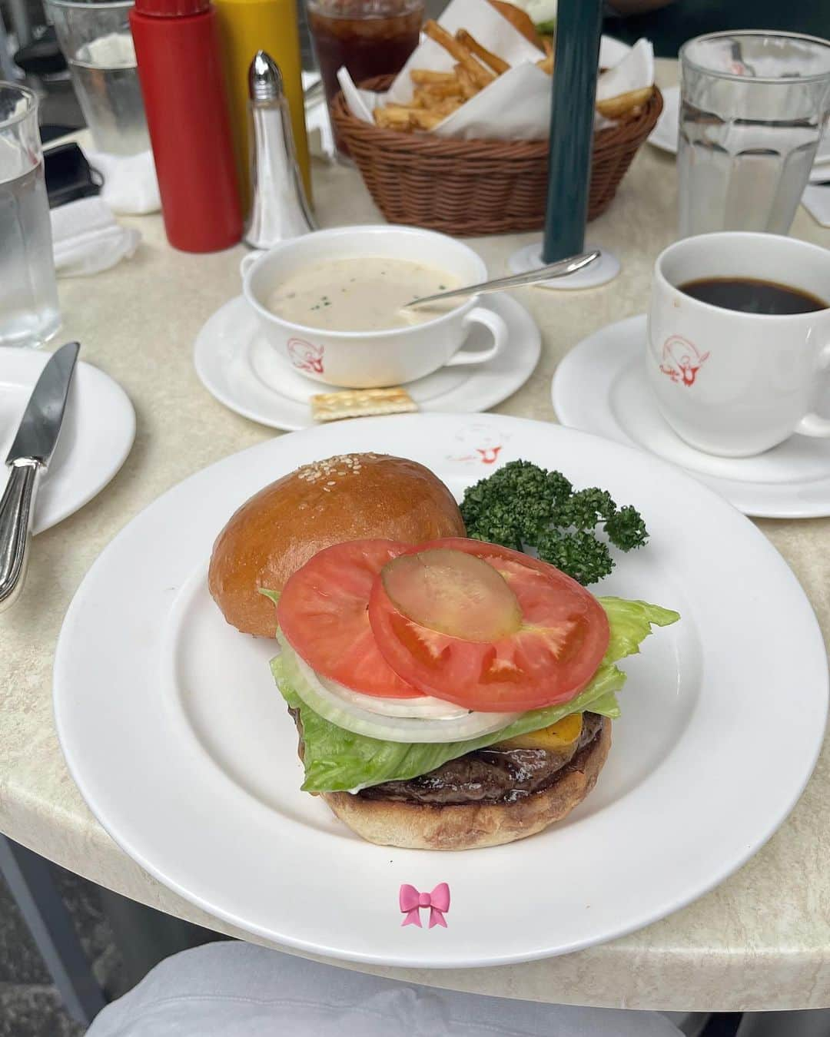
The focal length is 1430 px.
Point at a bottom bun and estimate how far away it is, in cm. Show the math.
Location: (473, 815)
Opposite edges: (357, 834), (595, 782)
Size in the image = √((595 - 357)² + (834 - 782)²) = 244 px
True size ≈ 8.5 cm
Depth = focal length × true size / size in the image = 1430 × 8.5 / 244 = 49.8 cm
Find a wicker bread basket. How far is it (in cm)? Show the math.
Location: (479, 172)
Opposite edges: (363, 172), (628, 166)
Size in the image = √((628 - 363)² + (172 - 166)²) = 265 px
True size ≈ 15.8 cm
Depth = focal length × true size / size in the image = 1430 × 15.8 / 265 = 85.3 cm
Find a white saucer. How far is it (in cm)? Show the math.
Location: (293, 392)
Opposite edges: (196, 370), (536, 364)
Size in the image = √((536 - 196)² + (370 - 364)²) = 340 px
True size ≈ 17.8 cm
Depth = focal length × true size / size in the image = 1430 × 17.8 / 340 = 74.9 cm
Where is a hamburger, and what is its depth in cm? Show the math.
Location: (424, 654)
Opposite edges: (250, 500), (582, 799)
Size in the image = √((582 - 250)² + (799 - 500)²) = 447 px
True size ≈ 15.8 cm
Depth = focal length × true size / size in the image = 1430 × 15.8 / 447 = 50.5 cm
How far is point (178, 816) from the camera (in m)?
0.500
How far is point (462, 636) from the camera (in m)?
0.496
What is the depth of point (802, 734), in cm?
51.7
